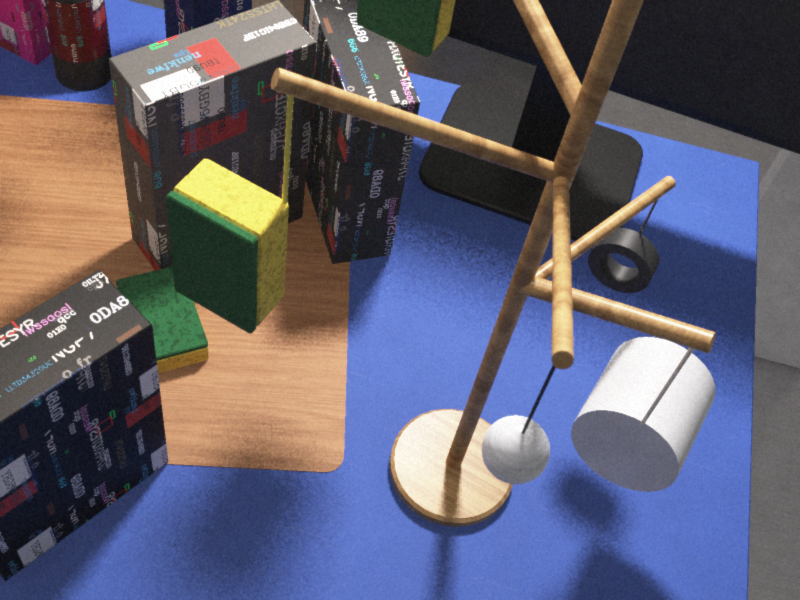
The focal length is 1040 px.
1. Not the pixel distance, the real one: how far is the box @ <210, 114> from the ball @ <515, 450>? In metres, please. Tell me briefly.
Best guess: 0.475 m.
2. How far away from the viewer does the box @ <210, 114> sit? In metres, please. Tell me briefly.
Maybe 0.841 m.
3. Camera distance of the ball @ <515, 450>? In metres, please. Tell me briefly.
Looks like 0.473 m.
4. The spot at <102, 205> — depth? In metres, please. Tell me briefly.
That's 1.015 m.
5. Estimate how far from the lens the monitor @ <659, 66> is. In metres, please. Tell me briefly.
The camera is 0.967 m from the monitor @ <659, 66>.
6. More than 1.6 m between the camera and the spot at <469, 63>? (yes/no)
Yes.
7. I want to know how far the spot at <372, 190> is from the camera. In metres, please. Tell me briefly.
0.933 m or so.
